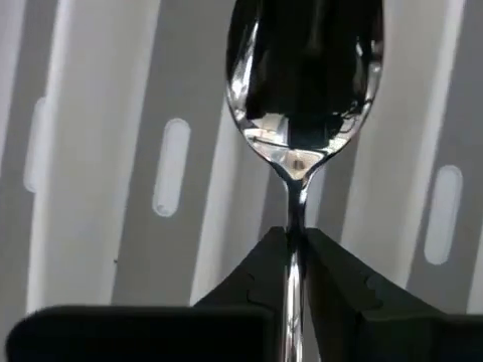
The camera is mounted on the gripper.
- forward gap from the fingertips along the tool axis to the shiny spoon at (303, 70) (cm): 1.1
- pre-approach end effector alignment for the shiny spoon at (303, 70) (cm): right 0.2, then up 5.3
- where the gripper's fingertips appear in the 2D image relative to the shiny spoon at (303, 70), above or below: below
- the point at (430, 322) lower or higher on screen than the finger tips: lower
